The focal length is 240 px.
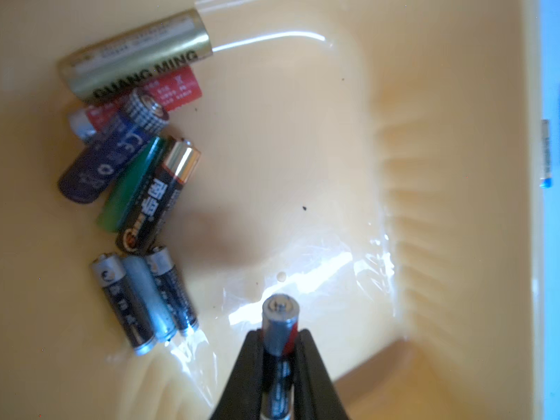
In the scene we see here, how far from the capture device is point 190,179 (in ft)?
0.360

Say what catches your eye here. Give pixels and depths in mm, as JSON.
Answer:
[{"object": "storage box", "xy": [457, 182], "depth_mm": 97}]

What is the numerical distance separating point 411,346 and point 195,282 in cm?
14.5

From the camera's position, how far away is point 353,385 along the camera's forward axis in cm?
15.7

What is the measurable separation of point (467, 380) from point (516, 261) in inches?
3.13

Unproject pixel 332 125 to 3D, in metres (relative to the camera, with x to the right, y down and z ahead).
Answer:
(0.027, -0.041, 0.121)

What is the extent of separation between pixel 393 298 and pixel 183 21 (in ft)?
0.563

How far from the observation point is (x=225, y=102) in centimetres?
10.6

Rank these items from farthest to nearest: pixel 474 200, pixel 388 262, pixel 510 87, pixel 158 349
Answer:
pixel 388 262, pixel 158 349, pixel 474 200, pixel 510 87

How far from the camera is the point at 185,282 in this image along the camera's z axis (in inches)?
4.66

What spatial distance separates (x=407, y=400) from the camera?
0.150m

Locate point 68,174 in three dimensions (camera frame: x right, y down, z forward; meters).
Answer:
(-0.076, -0.012, 0.084)

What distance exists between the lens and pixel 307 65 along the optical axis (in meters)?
0.112

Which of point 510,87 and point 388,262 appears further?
point 388,262

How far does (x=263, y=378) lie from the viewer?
8.3cm

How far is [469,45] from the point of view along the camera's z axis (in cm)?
7.6

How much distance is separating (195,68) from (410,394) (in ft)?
0.691

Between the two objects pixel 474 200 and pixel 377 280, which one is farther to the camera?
pixel 377 280
